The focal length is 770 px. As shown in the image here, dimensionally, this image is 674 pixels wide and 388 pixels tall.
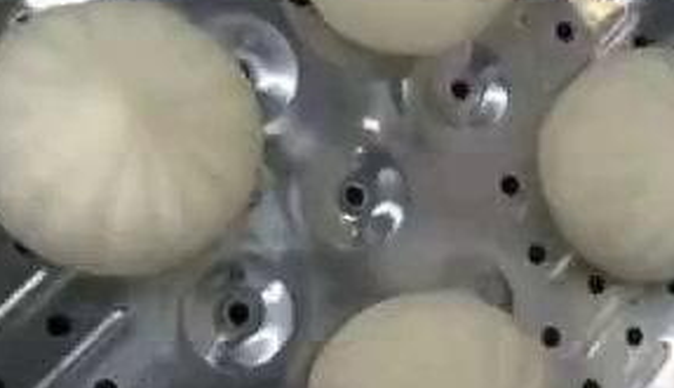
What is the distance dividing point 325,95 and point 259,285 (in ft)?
0.207

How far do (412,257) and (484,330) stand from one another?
0.148 feet

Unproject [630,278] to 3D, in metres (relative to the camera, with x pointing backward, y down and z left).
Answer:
(-0.244, 0.028, -0.097)

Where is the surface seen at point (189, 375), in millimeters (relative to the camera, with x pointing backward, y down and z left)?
(-225, 53, 43)

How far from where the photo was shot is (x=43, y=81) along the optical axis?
0.191 m

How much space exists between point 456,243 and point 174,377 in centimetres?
9.6

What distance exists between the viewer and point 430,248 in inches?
9.57

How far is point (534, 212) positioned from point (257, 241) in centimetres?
9.1

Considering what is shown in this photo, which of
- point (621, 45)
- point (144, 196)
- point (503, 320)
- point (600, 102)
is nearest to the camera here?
point (144, 196)

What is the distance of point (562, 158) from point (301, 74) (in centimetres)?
8.6

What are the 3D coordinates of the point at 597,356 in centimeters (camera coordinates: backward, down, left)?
(-24.7, 5.4, -8.8)

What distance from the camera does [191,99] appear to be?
19.8 cm

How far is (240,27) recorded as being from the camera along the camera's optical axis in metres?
0.245

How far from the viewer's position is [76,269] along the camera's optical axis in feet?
0.672

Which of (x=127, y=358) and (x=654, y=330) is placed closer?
(x=127, y=358)

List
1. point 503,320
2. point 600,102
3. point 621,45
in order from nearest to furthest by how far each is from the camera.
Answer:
point 503,320 < point 600,102 < point 621,45

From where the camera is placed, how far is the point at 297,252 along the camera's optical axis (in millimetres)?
236

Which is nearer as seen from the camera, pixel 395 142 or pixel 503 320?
pixel 503 320

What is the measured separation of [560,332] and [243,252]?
107 millimetres

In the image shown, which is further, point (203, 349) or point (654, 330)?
point (654, 330)

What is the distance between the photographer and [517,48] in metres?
0.260

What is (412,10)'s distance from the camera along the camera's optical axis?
0.224 meters

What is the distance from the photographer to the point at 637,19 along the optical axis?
10.50 inches
